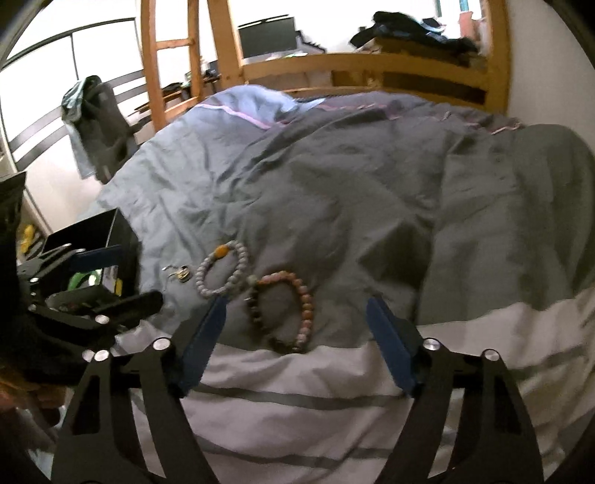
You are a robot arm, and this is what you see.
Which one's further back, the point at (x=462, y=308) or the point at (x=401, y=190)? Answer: point at (x=401, y=190)
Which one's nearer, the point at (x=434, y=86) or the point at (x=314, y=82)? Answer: point at (x=434, y=86)
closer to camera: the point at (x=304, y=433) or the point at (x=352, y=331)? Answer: point at (x=304, y=433)
